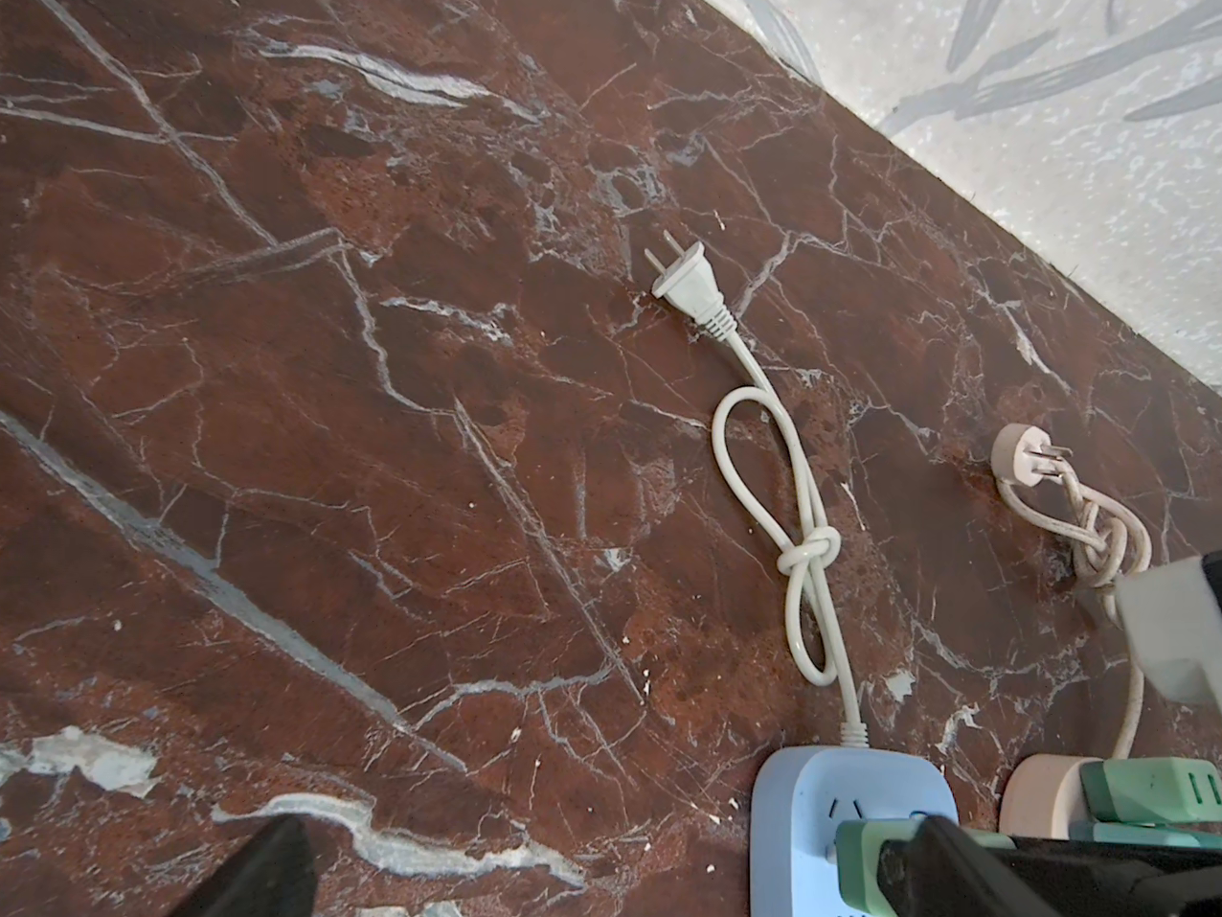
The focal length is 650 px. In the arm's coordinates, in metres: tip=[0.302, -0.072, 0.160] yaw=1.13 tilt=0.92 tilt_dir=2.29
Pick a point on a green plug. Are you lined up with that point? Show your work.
Green plug: pixel (1131, 789)
Spot straight below the gripper: (403, 796)
Offset right in the picture ≈ 0.338 m
Offset up in the picture ≈ -0.008 m
Picture right, in the arm's axes = (cos(yaw), sin(yaw)) = (cos(1.13), sin(1.13)) = (0.427, 0.904)
Picture up, in the arm's axes = (-sin(yaw), cos(yaw)) = (-0.904, 0.427)
Move = offset right × picture right + offset up × picture up = 0.338 × (0.427, 0.904) + (-0.008) × (-0.904, 0.427) = (0.152, 0.302) m
New position = tip + move = (0.302, -0.072) + (0.152, 0.302) = (0.454, 0.230) m
Length of the move = √(0.152² + 0.302²) = 0.338 m
Lined up (within 0.02 m)? 0.338 ≥ 0.02, so no
